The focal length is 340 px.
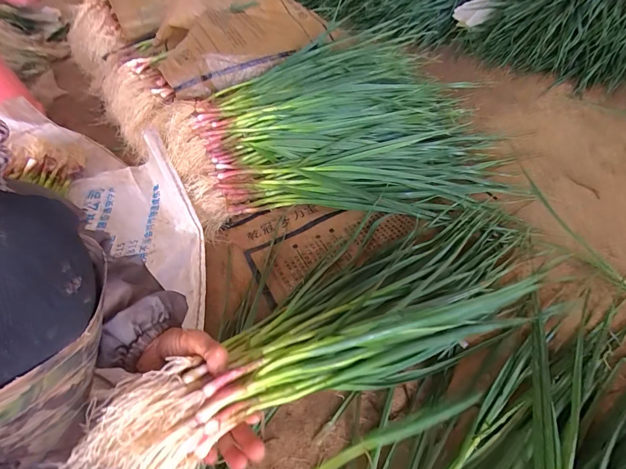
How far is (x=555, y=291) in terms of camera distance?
0.539m

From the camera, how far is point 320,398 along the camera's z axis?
461 millimetres

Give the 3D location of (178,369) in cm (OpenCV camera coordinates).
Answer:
(-12.5, 12.5, 31.3)

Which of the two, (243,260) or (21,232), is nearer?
(21,232)

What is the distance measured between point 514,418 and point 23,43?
6.863 ft

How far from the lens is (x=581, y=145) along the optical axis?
2.566 ft

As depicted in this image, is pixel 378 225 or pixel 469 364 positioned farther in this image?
pixel 378 225

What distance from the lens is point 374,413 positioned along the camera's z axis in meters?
0.450

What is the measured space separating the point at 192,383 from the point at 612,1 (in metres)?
1.416

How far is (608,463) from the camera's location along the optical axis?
1.213 ft

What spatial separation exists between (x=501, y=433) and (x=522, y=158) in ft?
1.943

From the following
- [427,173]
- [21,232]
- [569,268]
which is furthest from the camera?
[427,173]

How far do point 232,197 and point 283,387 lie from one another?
1.495 ft

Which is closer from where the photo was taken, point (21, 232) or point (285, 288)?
point (21, 232)

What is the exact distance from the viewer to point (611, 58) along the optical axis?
952mm

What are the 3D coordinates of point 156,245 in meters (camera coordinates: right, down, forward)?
(-0.316, 0.022, 0.679)

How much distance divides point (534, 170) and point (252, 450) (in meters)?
0.755

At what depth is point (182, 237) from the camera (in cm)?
67.6

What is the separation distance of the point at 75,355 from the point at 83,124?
41.98 inches

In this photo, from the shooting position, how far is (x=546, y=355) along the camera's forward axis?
1.524 feet

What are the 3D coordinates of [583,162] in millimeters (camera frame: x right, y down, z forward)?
(594, -157, 740)

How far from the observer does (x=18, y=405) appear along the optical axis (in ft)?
0.728

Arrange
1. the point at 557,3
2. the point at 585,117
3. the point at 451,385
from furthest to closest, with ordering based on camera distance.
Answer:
the point at 557,3 > the point at 585,117 > the point at 451,385
